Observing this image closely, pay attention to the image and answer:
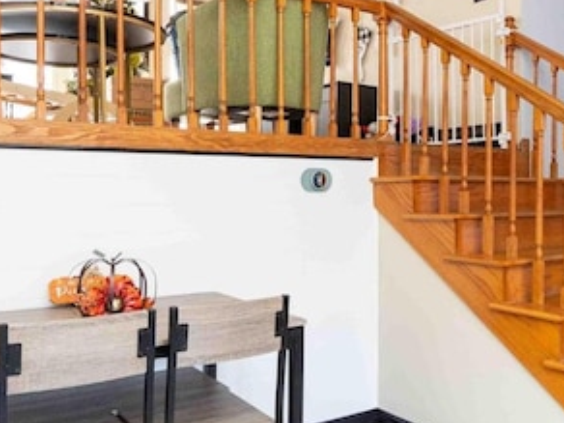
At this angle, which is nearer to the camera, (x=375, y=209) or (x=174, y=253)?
(x=174, y=253)

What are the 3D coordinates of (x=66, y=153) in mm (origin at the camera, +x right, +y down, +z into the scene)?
(-776, -209, 2447)

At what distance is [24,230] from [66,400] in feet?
2.04

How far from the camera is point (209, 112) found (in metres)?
3.20

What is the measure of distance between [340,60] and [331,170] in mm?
2409

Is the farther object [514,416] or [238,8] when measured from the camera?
[238,8]

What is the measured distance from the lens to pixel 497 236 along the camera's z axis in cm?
293

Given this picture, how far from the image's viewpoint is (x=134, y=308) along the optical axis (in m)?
2.16

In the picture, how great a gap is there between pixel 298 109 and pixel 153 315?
5.48ft

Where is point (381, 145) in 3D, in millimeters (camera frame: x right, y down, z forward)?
(500, -326, 3226)

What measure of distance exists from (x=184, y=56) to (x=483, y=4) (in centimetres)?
211

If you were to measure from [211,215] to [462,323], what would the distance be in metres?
1.16

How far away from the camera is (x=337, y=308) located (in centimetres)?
311

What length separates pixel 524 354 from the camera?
95.7 inches

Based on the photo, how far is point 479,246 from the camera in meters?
2.85

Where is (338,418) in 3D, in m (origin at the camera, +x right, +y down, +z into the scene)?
(0.28, 0.99, 3.10)

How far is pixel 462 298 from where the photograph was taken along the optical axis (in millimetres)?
2722

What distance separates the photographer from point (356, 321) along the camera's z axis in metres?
3.16

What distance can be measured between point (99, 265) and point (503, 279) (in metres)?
1.57

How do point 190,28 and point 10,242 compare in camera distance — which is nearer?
point 10,242

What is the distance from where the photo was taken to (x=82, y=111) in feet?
8.49
